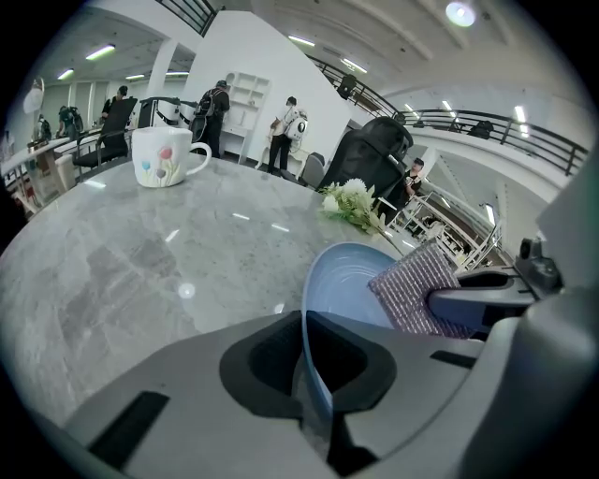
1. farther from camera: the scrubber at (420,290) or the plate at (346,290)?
plate
